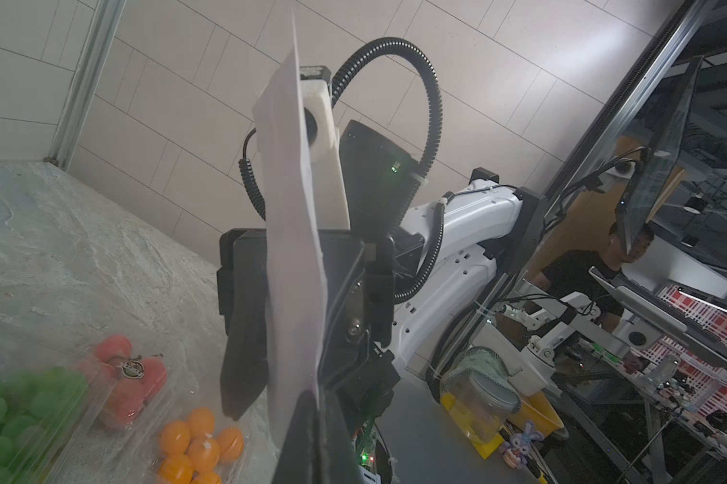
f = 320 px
Depth-wise, along the approach, the sticker located at 133,368 lies in front of the fingers by 18 centimetres.
Compared with the fingertips, the sticker located at 133,368 sits off to the side by 20 centimetres to the left.
